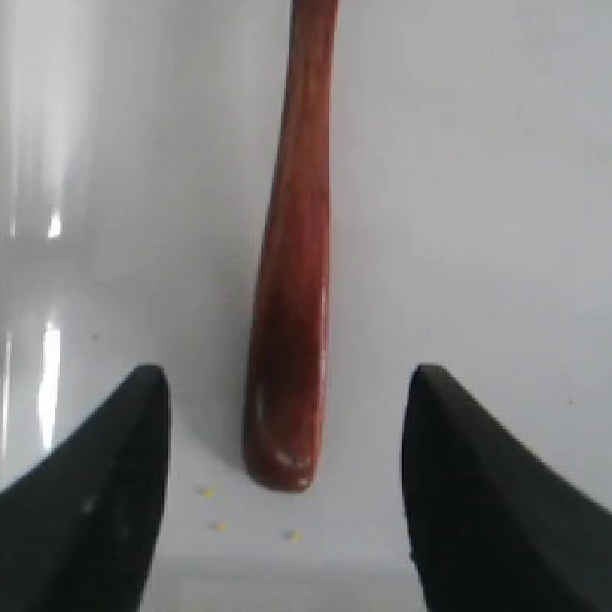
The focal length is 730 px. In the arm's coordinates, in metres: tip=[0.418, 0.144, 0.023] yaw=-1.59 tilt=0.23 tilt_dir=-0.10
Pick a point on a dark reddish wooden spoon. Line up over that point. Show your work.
Dark reddish wooden spoon: at (289, 325)
Spot straight below the gripper: (287, 364)
Error right in the image ≈ 0.000 m
Error up in the image ≈ 0.008 m
Image right, in the arm's axes = (cos(yaw), sin(yaw)) = (cos(-1.59), sin(-1.59)) = (-0.019, -1.000)
Image up, in the arm's axes = (-sin(yaw), cos(yaw)) = (1.000, -0.019)
Move = error right × image right + error up × image up = 0.000 × (-0.019, -1.000) + 0.008 × (1.000, -0.019) = (0.008, 0.000) m
Target = tip + move = (0.418, 0.144) + (0.008, 0.000) = (0.426, 0.144) m
Length of the move = √(0.008² + 0.000²) = 0.008 m
Lined up before moving (within 0.02 m)? 0.008 < 0.02, so yes
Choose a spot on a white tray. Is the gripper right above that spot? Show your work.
White tray: at (554, 113)
Spot straight below the gripper: (287, 364)
Error right in the image ≈ 0.052 m
Error up in the image ≈ 0.051 m
Image right, in the arm's axes = (cos(yaw), sin(yaw)) = (cos(-1.59), sin(-1.59)) = (-0.019, -1.000)
Image up, in the arm's axes = (-sin(yaw), cos(yaw)) = (1.000, -0.019)
Move = error right × image right + error up × image up = 0.052 × (-0.019, -1.000) + 0.051 × (1.000, -0.019) = (0.050, -0.053) m
Target = tip + move = (0.418, 0.144) + (0.050, -0.053) = (0.468, 0.091) m
Length of the move = √(0.050² + (-0.053)²) = 0.073 m
Lined up (within 0.02 m)? 0.073 ≥ 0.02, so no
